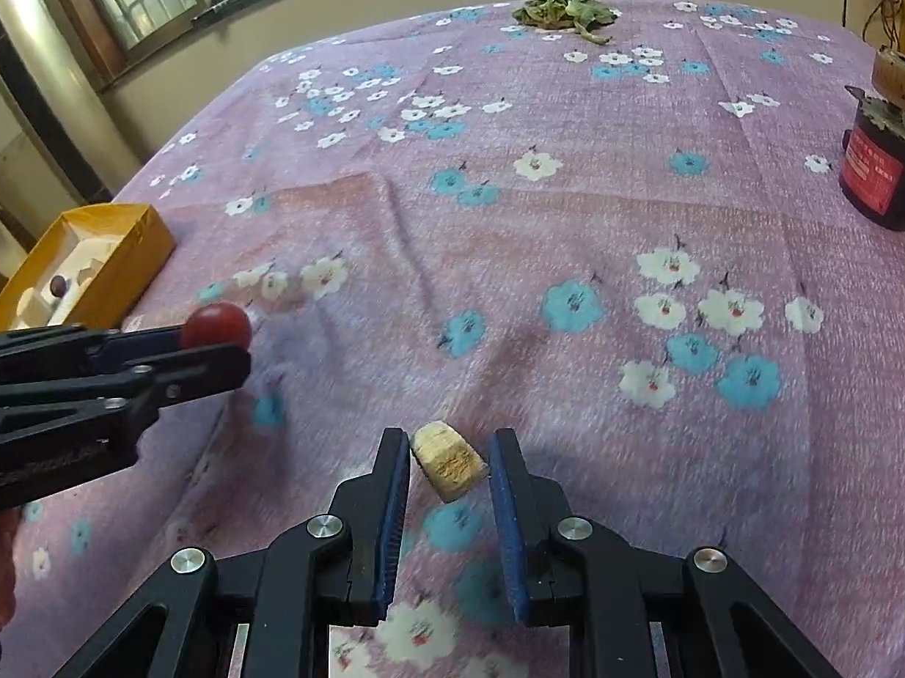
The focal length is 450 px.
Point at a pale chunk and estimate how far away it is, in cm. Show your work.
Pixel: (449, 461)
Edges: (421, 426), (469, 489)
Apparent span = √((469 − 421)² + (489 − 426)²) = 79 px
Real span ≈ 2.1 cm
Depth = focal length × real span ÷ apparent span = 450 × 2.1 ÷ 79 = 12.0 cm
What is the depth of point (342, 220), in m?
0.250
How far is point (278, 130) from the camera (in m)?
0.384
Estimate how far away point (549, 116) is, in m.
0.269
